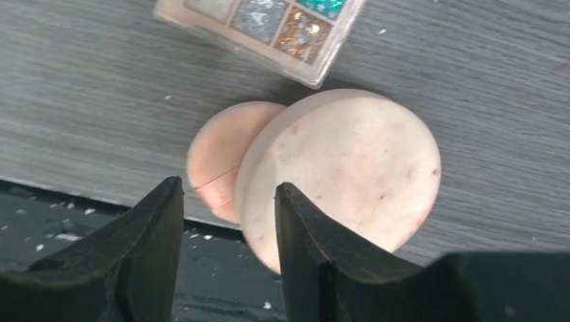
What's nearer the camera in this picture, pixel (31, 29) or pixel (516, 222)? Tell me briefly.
Depth-wise, of pixel (31, 29) and pixel (516, 222), the nearer is pixel (31, 29).

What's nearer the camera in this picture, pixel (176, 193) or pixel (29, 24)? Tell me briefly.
Depth-wise, of pixel (176, 193) and pixel (29, 24), the nearer is pixel (176, 193).

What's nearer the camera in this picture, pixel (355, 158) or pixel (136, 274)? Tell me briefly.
Depth-wise, of pixel (355, 158) and pixel (136, 274), the nearer is pixel (136, 274).

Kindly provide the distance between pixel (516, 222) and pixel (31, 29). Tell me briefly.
The Euclidean distance from pixel (516, 222) to pixel (31, 29) measures 24.1 centimetres.

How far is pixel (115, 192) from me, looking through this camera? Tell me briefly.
By my estimate, pixel (115, 192) is 18.9 centimetres from the camera.

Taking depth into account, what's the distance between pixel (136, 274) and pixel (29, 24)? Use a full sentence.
In the real scene, pixel (136, 274) and pixel (29, 24) are separated by 13.1 centimetres, point to point.

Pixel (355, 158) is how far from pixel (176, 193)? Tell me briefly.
The straight-line distance between pixel (176, 193) and pixel (355, 158) is 7.6 centimetres.

